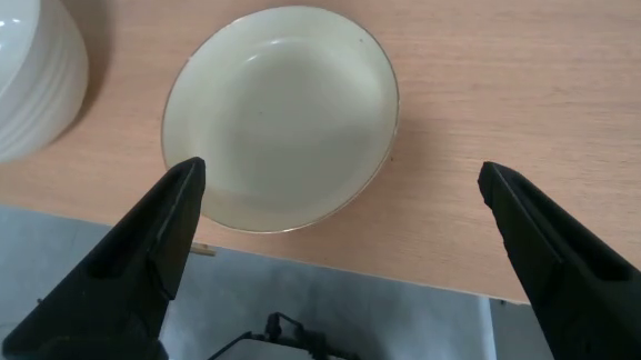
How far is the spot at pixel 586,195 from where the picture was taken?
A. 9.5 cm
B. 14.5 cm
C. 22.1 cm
C.
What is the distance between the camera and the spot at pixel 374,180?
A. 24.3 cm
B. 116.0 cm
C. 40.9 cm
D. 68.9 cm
A.
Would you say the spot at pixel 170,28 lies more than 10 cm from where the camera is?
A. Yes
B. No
A.
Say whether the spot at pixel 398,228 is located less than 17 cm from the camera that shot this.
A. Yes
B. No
B.
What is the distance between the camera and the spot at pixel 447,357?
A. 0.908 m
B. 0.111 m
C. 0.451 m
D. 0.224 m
A.
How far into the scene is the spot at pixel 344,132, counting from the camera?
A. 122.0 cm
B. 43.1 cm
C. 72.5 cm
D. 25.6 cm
D.
